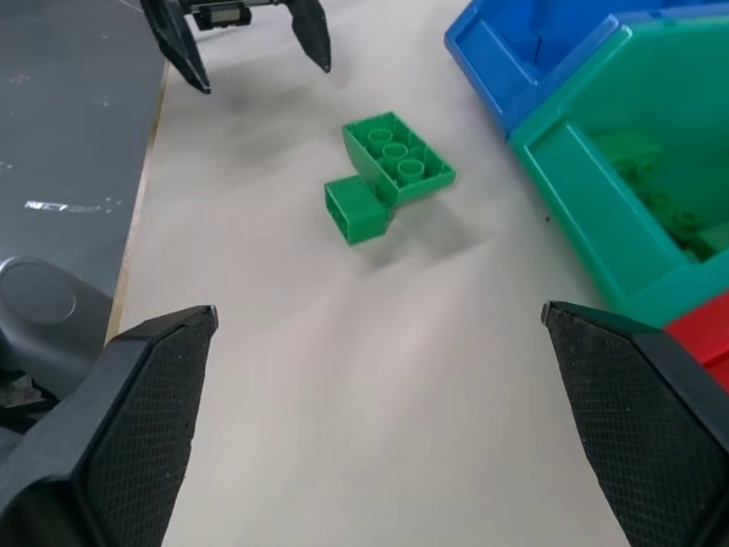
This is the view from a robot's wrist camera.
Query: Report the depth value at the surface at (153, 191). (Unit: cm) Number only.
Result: 27
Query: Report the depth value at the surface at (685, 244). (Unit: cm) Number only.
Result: 21
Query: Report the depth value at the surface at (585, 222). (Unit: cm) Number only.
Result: 19
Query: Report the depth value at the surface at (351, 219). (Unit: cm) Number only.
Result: 22
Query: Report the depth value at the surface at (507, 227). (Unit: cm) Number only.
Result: 24
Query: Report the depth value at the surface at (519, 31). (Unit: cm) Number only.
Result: 30
